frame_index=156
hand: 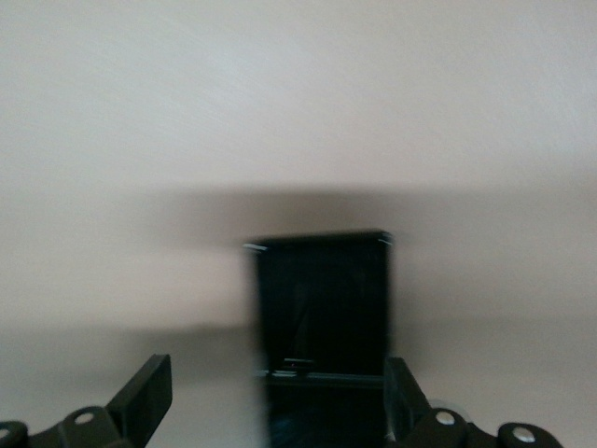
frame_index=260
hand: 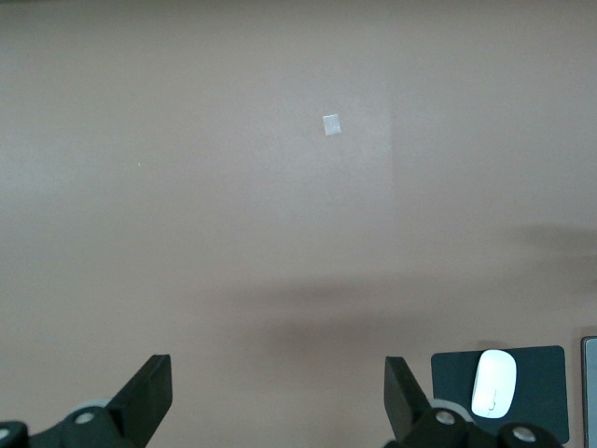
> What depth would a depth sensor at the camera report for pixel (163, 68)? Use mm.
578 millimeters
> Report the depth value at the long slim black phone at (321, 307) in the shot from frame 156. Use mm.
169 millimeters
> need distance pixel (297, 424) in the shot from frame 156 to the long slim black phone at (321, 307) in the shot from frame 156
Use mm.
61 millimeters
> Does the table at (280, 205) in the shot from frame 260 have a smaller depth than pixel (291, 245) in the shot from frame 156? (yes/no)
no
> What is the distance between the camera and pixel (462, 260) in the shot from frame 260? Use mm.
565 millimeters
